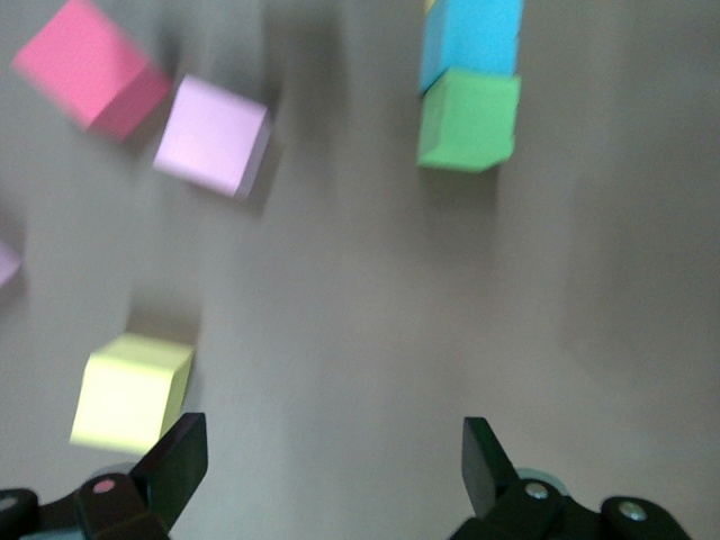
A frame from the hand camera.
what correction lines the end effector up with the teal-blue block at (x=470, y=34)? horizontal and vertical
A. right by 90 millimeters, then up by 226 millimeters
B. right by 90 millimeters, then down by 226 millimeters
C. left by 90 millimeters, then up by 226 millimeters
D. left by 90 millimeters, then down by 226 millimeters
A
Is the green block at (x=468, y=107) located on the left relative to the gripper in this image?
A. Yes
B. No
B
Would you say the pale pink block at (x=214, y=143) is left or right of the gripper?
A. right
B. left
B
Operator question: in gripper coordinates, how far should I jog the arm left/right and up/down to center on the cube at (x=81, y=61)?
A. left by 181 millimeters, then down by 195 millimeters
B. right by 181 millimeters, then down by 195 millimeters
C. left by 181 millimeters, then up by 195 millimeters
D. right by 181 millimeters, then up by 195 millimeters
C
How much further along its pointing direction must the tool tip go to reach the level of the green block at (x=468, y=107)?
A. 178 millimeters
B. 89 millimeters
A
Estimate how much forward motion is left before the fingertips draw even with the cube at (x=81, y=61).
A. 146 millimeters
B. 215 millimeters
A
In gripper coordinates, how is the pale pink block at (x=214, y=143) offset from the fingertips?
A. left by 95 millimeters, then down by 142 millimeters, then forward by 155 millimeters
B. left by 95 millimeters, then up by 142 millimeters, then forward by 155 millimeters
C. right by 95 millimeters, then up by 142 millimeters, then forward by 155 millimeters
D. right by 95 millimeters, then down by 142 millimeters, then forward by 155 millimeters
B
